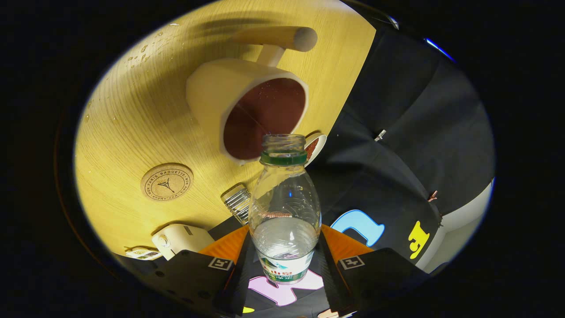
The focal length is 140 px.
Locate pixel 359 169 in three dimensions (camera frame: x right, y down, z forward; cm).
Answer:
(43.8, 3.4, 78.6)

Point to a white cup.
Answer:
[247,108]

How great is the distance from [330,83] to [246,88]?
35.3cm

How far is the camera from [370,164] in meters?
0.819

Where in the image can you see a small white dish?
(318,146)

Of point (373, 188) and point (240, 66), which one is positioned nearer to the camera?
point (240, 66)

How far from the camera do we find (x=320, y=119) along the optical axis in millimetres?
453

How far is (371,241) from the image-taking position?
1.767 feet

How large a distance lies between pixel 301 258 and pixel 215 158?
0.219 meters

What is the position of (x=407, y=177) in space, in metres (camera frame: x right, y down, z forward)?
(0.879, 0.103, 0.767)

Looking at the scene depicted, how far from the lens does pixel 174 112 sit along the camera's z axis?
0.381 ft

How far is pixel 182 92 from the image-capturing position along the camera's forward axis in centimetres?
10.6

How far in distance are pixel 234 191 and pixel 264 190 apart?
0.880ft

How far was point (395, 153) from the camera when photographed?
0.828 metres

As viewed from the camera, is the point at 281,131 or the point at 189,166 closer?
the point at 281,131

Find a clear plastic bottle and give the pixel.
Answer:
(284,207)

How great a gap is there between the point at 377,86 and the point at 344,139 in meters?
0.502

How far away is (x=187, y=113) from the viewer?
0.133m

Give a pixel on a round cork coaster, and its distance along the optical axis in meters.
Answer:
(167, 182), 0.164 meters

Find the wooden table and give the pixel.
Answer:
(132,123)

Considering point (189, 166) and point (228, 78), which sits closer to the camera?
point (228, 78)

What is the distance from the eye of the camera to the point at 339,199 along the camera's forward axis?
26.16 inches
